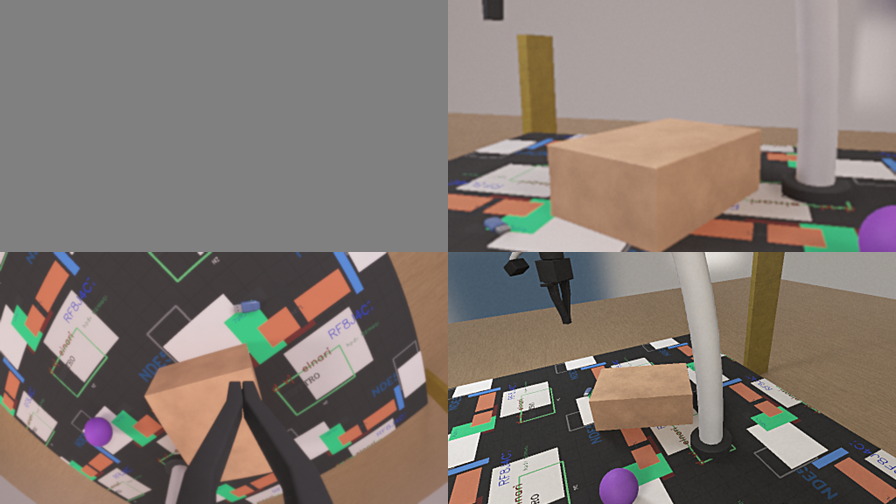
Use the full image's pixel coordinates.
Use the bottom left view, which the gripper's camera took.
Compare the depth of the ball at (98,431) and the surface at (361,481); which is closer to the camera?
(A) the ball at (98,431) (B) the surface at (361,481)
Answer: (A) the ball at (98,431)
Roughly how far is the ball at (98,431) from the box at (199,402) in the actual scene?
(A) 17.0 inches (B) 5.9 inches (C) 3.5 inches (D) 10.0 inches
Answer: (D) 10.0 inches
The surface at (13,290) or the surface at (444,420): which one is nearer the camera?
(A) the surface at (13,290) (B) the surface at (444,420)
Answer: (A) the surface at (13,290)
